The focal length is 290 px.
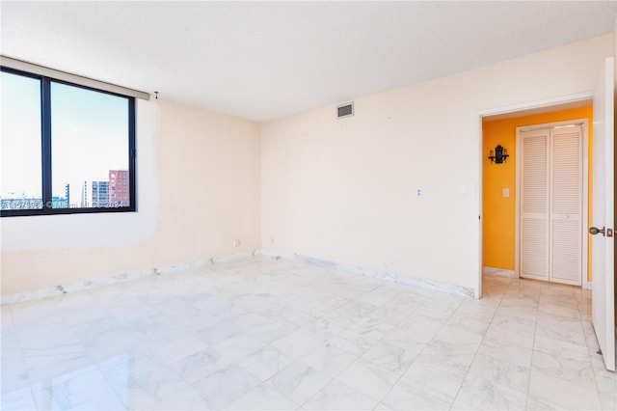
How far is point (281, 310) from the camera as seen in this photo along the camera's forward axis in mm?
3035

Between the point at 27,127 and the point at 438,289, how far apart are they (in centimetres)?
511

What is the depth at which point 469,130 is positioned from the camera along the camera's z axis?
11.0 feet

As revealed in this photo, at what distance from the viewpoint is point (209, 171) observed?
16.3 ft

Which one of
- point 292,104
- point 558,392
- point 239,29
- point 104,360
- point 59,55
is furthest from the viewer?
point 292,104

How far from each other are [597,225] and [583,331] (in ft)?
3.23

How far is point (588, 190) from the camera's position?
11.7 ft

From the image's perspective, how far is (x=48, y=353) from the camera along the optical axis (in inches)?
87.2

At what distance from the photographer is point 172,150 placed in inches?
177

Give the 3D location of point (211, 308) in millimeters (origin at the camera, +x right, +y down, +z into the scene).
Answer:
(-1019, 1079, 3094)

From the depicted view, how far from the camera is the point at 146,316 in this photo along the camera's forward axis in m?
2.87

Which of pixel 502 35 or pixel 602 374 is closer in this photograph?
pixel 602 374

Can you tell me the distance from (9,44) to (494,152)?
18.9 feet

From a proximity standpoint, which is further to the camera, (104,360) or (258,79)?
(258,79)

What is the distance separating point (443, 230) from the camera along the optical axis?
3.57 m

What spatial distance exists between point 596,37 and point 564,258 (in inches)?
102

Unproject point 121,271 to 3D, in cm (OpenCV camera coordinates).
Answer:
(-255, 90, 402)

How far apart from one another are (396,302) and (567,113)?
127 inches

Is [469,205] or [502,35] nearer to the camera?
[502,35]

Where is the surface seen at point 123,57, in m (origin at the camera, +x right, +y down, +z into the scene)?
(-1.89, -1.52, 3.02)

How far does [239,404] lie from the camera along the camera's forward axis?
167 centimetres

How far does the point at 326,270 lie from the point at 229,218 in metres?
1.98

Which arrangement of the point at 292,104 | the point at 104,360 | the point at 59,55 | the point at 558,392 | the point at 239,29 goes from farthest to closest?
1. the point at 292,104
2. the point at 59,55
3. the point at 239,29
4. the point at 104,360
5. the point at 558,392
